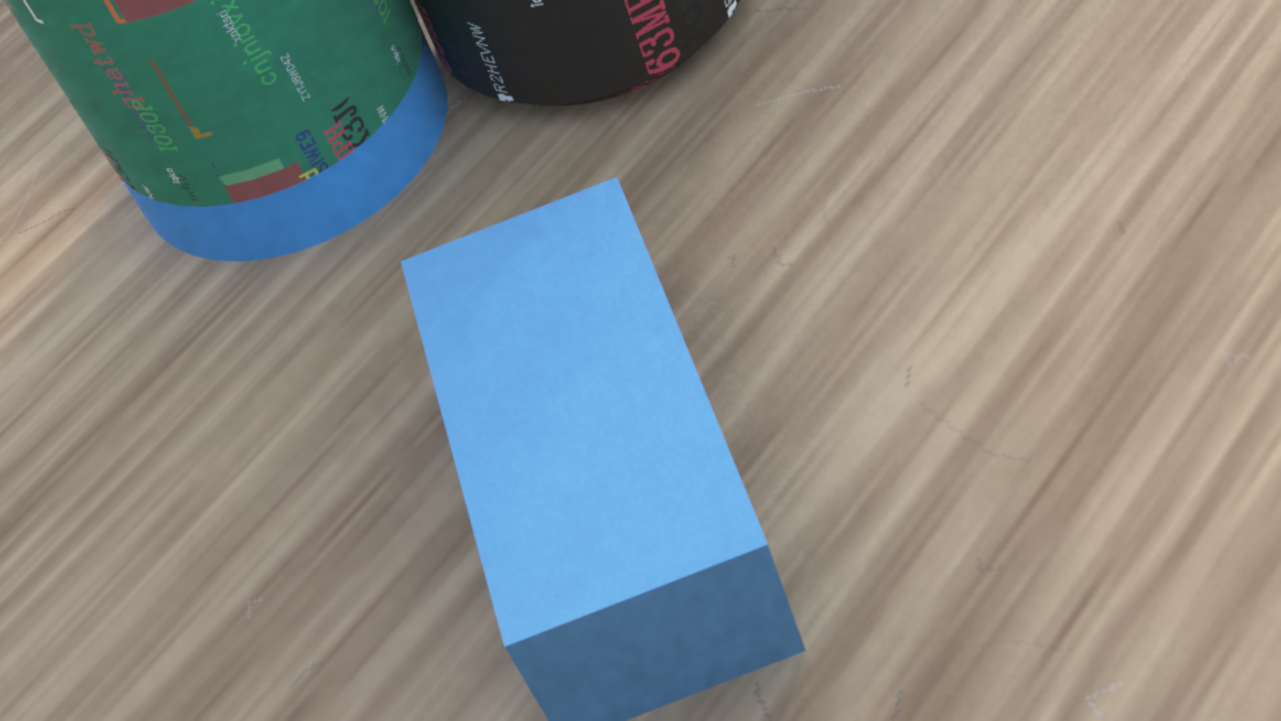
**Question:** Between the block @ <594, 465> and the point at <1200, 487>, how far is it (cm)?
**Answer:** 8.6

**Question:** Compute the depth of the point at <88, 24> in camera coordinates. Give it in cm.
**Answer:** 30.2

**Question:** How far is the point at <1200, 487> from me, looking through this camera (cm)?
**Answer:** 26.1

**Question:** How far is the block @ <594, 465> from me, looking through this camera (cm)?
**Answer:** 25.6

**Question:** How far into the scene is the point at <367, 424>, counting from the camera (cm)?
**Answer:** 31.0

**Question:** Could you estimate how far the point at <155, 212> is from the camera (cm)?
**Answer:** 34.4

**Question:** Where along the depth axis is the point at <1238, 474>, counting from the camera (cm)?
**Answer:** 26.1

